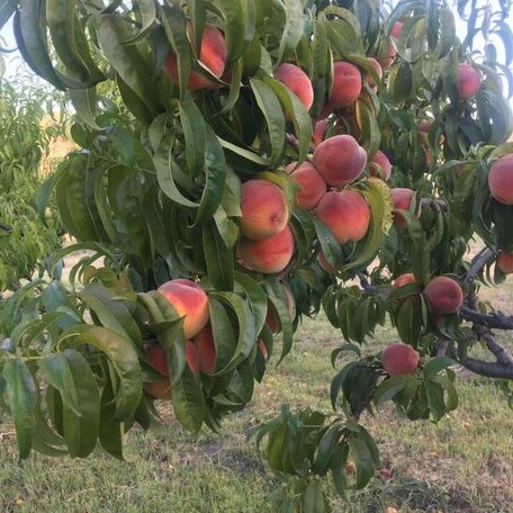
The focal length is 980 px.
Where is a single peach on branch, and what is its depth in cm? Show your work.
Pixel: (205, 56)
Endpoints: (174, 82), (224, 39)
Apparent span = √((224 - 174)² + (82 - 39)²) = 66 px
True span ≈ 8.0 cm
Distance = focal length · true span / apparent span = 980 · 8.0 / 66 = 118.8 cm
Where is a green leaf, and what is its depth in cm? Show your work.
Pixel: (88, 407)
Endpoints: (81, 354), (82, 457)
Apparent span = √((82 - 81)² + (457 - 354)²) = 103 px
True span ≈ 11.4 cm
Distance = focal length · true span / apparent span = 980 · 11.4 / 103 = 108.5 cm
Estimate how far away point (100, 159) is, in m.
1.321
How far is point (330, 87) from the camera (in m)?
1.452
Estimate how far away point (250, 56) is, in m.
1.217
